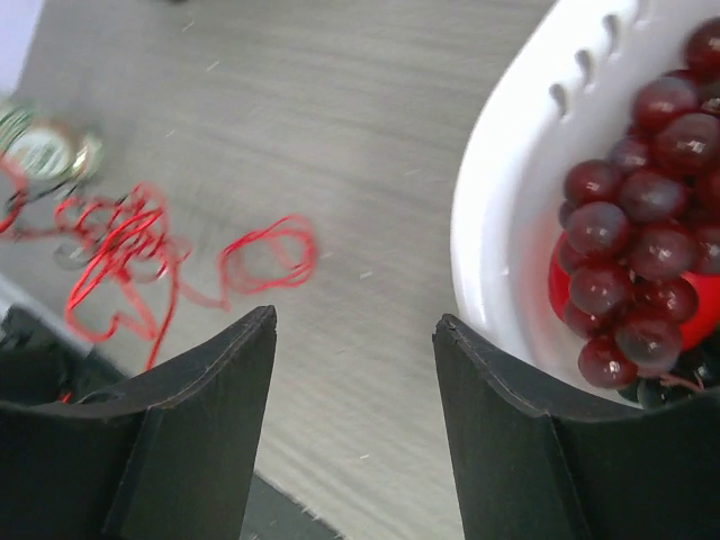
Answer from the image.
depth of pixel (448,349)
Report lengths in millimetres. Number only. 128
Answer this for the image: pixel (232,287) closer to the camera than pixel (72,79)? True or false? True
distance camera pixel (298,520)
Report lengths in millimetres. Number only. 315
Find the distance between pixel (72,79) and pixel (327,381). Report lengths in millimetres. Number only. 433
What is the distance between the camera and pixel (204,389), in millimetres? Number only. 84
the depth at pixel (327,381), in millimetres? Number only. 315
